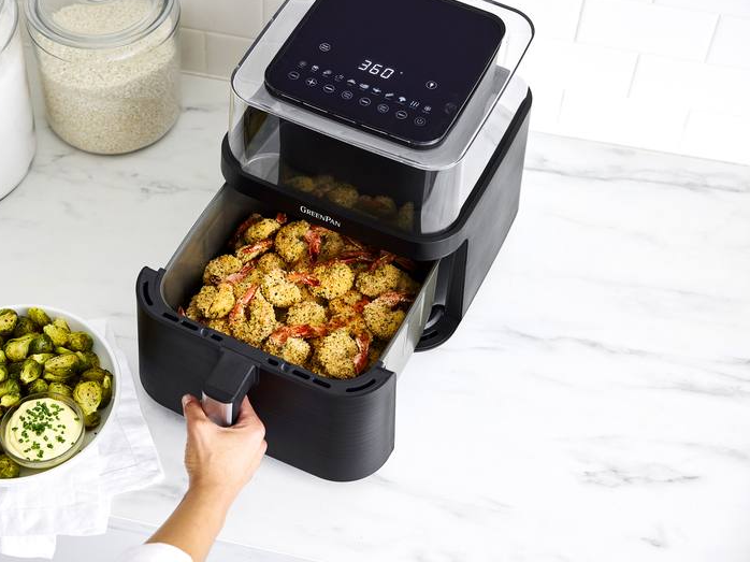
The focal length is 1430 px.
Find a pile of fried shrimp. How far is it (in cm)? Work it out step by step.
Pixel: (305, 294)
Edge pixels: (204, 277), (404, 312)
Size in pixels = √((404 - 204)² + (312 - 277)²) = 203 px
Actual size ≈ 19.6 cm
Distance = focal length · actual size / size in pixels = 1430 · 19.6 / 203 = 138.1 cm
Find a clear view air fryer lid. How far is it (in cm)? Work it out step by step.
Pixel: (385, 60)
Edge pixels: (249, 52), (514, 71)
Size in pixels = √((514 - 249)² + (71 - 52)²) = 266 px
Actual size ≈ 24.6 cm
Distance = focal length · actual size / size in pixels = 1430 · 24.6 / 266 = 132.2 cm
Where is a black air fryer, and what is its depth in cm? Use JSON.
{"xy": [390, 191], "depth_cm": 132.3}
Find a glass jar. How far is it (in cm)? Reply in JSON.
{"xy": [106, 49], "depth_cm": 149.8}
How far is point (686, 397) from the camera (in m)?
1.439
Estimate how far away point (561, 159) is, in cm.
164.6
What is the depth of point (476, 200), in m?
1.340
